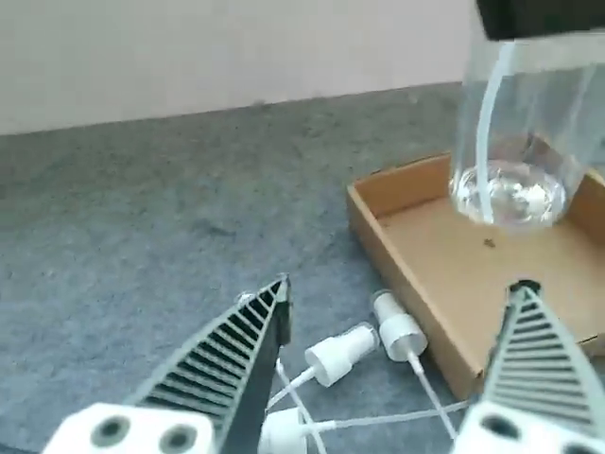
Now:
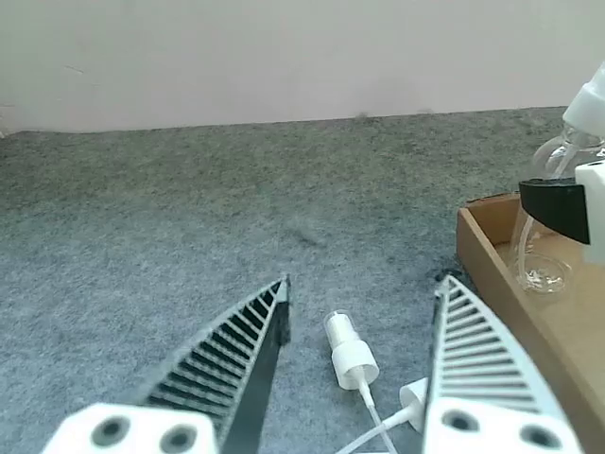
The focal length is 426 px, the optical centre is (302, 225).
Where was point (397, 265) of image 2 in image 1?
[298, 244]
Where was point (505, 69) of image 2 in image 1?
[385, 53]
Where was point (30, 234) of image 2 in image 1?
out of view
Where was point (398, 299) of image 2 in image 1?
[300, 274]
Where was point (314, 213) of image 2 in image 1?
[220, 202]
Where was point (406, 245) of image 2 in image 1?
[305, 225]
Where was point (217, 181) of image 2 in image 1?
[121, 179]
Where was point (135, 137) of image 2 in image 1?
[27, 140]
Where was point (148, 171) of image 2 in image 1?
[45, 175]
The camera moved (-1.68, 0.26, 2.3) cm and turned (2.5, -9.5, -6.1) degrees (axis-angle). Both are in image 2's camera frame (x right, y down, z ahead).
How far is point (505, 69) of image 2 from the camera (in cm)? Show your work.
Same point in image 1: (385, 53)
Lens distortion: small
With the camera's turn undone = (385, 53) rotated by (-2.5, 9.5, 6.1) degrees = (477, 80)
Disparity in x = 477 - 505 = -28 px
Pixels from centre = 477 - 302 = 175 px
Depth = (focal length * move right - pixels from centre * move ahead) / disparity = (426 * (-1.68) - 175 * 2.3) / (-28) = (-715.68 - 402.5) / (-28) = -1118.18 / (-28) = 39.9 cm
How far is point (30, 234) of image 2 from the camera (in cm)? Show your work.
Same point in image 1: out of view, so can't triangulate
Depth by eye: about 38.1 cm
